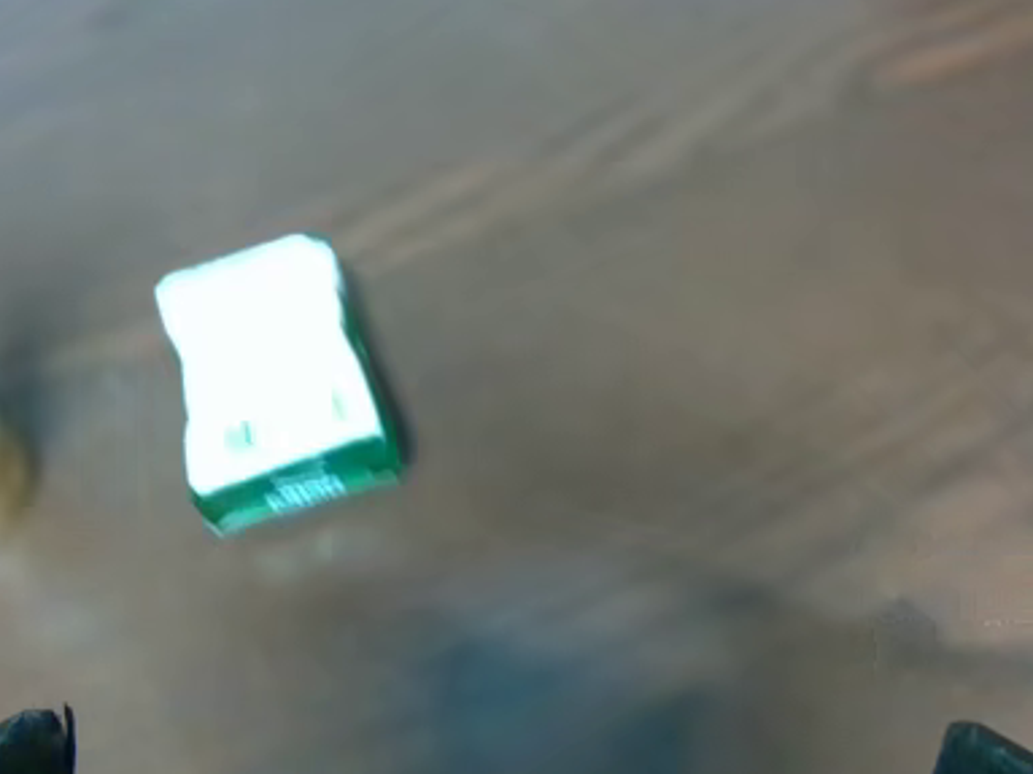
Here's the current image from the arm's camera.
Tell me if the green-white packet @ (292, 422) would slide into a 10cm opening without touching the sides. yes
